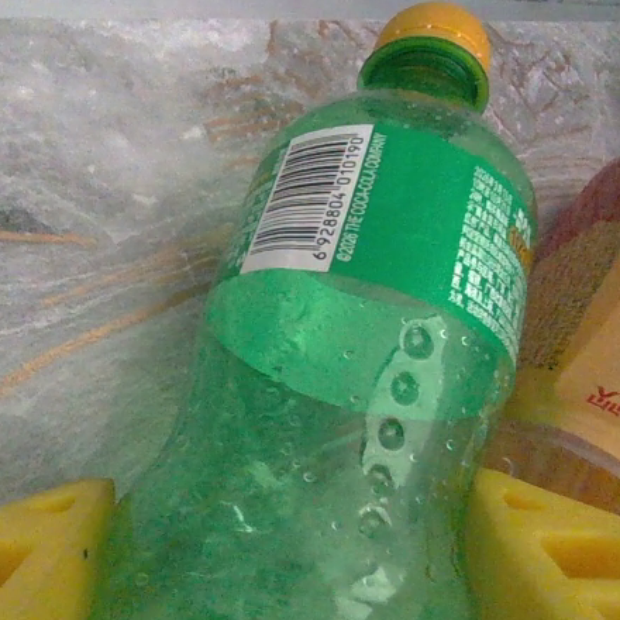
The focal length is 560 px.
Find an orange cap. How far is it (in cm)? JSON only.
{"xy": [444, 20], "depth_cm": 13.1}
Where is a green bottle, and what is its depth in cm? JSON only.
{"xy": [298, 512], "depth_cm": 7.1}
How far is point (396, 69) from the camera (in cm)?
13.0
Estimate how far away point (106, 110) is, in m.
0.134
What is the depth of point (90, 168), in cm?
12.9
